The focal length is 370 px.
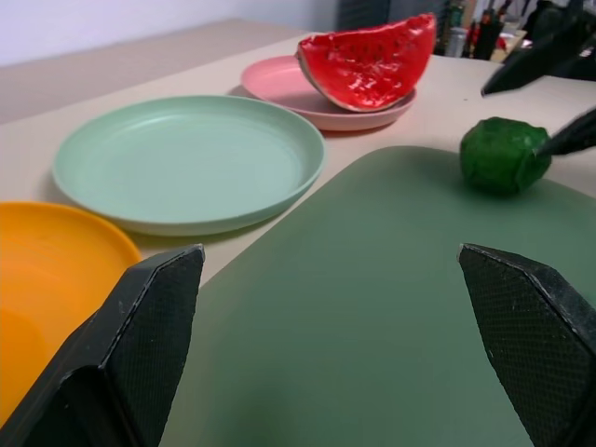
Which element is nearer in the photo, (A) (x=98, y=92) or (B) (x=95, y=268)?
(B) (x=95, y=268)

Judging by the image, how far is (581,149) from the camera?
23.0 cm

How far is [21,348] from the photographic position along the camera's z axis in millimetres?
163

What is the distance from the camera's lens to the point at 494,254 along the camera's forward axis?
0.086m

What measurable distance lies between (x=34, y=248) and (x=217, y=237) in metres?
0.102

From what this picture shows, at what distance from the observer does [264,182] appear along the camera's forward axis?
277 mm

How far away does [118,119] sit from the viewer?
1.051 feet

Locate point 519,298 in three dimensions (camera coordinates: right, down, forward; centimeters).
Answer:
(4.5, 1.5, 7.4)

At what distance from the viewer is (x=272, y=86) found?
0.431 metres

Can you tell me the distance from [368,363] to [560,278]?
0.350ft

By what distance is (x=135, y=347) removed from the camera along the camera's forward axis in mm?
63

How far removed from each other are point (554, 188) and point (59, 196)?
37.2 centimetres

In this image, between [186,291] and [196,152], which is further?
[196,152]

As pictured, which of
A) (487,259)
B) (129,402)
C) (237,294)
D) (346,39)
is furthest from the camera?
(346,39)

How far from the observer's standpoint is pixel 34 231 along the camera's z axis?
0.215 meters

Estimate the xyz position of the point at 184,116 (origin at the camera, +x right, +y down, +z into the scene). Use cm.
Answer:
(-10.7, -10.3, 34.8)

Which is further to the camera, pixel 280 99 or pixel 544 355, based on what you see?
pixel 280 99

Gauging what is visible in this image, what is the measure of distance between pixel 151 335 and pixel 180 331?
14 millimetres

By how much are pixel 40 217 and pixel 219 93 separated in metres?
0.269

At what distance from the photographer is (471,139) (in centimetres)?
26.6

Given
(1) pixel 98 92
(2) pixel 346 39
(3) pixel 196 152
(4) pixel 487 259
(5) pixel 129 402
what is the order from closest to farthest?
1. (5) pixel 129 402
2. (4) pixel 487 259
3. (3) pixel 196 152
4. (2) pixel 346 39
5. (1) pixel 98 92

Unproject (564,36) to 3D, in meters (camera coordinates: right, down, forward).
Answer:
(0.180, -0.127, 0.246)

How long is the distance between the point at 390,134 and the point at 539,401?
320 millimetres
